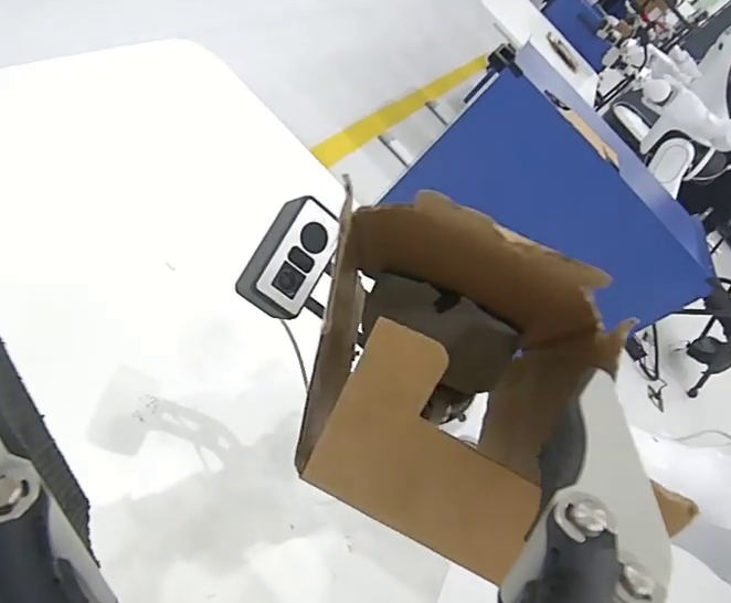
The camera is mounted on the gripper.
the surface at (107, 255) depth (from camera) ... 16.1 in
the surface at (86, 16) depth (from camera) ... 64.0 in
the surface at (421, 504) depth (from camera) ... 6.0 in
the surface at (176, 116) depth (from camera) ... 21.7 in
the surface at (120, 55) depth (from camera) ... 21.5 in
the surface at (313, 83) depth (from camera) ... 91.7 in
